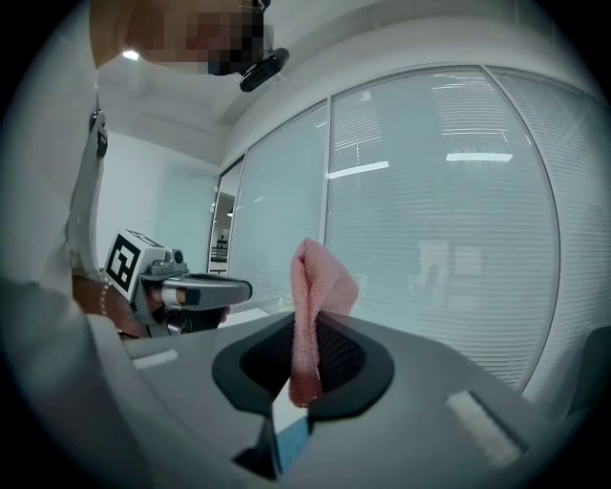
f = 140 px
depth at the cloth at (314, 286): 10.0 cm
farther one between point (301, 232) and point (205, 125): point (205, 125)
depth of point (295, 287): 10.3 cm
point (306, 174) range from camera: 86.1 cm
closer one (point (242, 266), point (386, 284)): point (386, 284)
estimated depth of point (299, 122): 99.0 cm
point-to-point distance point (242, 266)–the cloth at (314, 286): 127.7 cm
